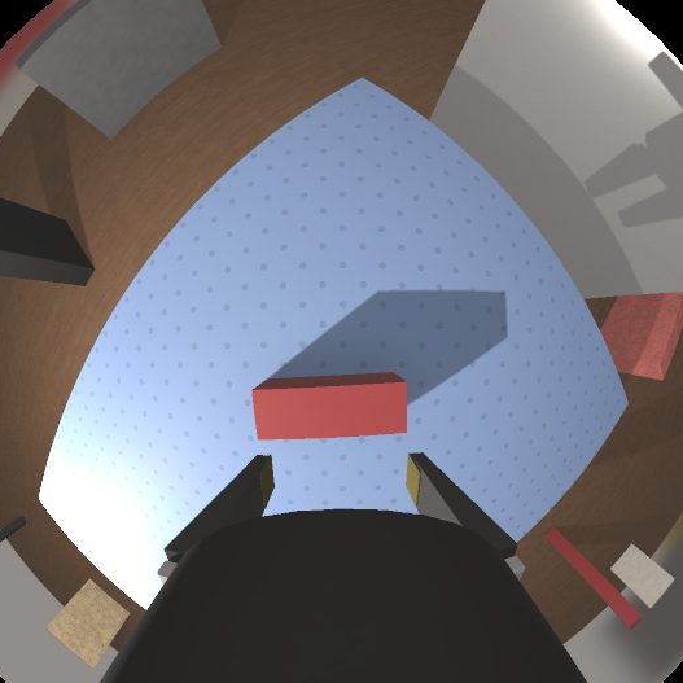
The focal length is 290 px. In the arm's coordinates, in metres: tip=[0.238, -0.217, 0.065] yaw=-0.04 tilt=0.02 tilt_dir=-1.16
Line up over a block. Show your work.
Block: pixel (331, 406)
Spot straight below the gripper: (338, 434)
Gap right in the picture ≈ -0.005 m
Gap up in the picture ≈ 0.019 m
Picture right, in the arm's axes = (cos(yaw), sin(yaw)) = (cos(-0.04), sin(-0.04)) = (0.999, -0.040)
Picture up, in the arm's axes = (-sin(yaw), cos(yaw)) = (0.040, 0.999)
Move = gap right · picture right + gap up · picture up = -0.005 · (0.999, -0.040) + 0.019 · (0.040, 0.999) = (-0.004, 0.019) m
Goal = tip + move = (0.238, -0.217) + (-0.004, 0.019) = (0.234, -0.198) m
Distance to move = √((-0.004)² + 0.019²) = 0.019 m
Already lined up (within 0.02 m)? 0.019 < 0.02, so yes
